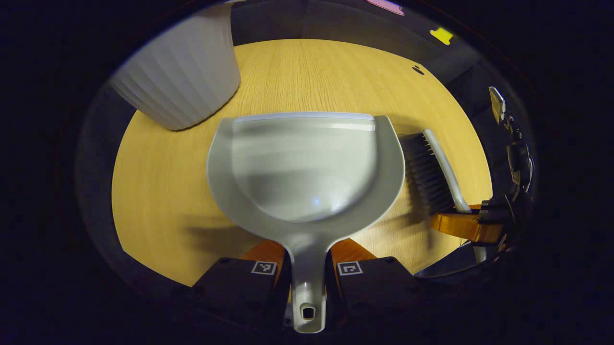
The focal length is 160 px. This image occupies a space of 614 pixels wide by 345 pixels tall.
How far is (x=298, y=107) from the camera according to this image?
0.168 metres

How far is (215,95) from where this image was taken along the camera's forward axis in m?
0.135

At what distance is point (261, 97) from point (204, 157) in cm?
11.3

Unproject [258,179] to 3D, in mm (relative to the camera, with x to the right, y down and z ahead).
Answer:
(-48, 5, 147)

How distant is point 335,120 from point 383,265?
5.98 inches

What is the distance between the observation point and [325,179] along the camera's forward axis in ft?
0.494

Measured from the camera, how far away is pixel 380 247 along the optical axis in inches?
5.48

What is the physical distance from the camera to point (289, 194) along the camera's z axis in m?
0.146

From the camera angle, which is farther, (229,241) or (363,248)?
(229,241)

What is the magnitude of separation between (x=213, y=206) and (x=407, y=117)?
0.283 m

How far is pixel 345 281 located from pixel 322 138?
142mm

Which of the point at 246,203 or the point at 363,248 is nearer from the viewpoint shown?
the point at 363,248

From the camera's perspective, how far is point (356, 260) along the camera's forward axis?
80 millimetres

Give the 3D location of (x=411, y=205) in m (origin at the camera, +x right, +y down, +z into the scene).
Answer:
(0.124, 0.041, 0.148)

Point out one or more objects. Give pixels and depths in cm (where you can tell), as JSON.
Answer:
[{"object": "small broom", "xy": [434, 167]}, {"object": "white ribbed garbage bin", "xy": [184, 72]}, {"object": "grey dustpan", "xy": [307, 163], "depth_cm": 15.2}, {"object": "wooden desktop", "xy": [163, 191]}]

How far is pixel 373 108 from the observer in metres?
0.173

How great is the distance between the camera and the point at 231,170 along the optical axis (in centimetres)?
14.4
